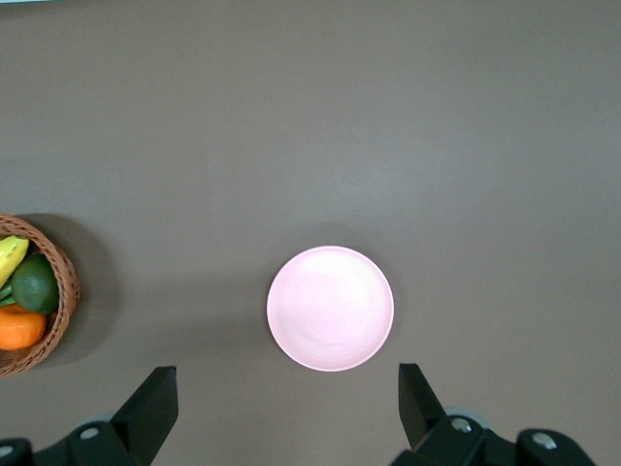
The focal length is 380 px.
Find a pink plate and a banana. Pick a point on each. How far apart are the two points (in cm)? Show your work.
Pink plate: pixel (331, 306), depth: about 60.1 cm
Banana: pixel (14, 248), depth: about 52.1 cm
Offset in the image plane: about 45.8 cm
Depth offset = 60.1 - 52.1 = 8.0 cm
Straight-line distance = sqrt(offset in the image plane^2 + depth offset^2) = sqrt(45.8^2 + 8.0^2) = 46.5 cm
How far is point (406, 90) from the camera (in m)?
0.592
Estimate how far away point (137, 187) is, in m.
0.602
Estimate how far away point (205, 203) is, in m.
0.602
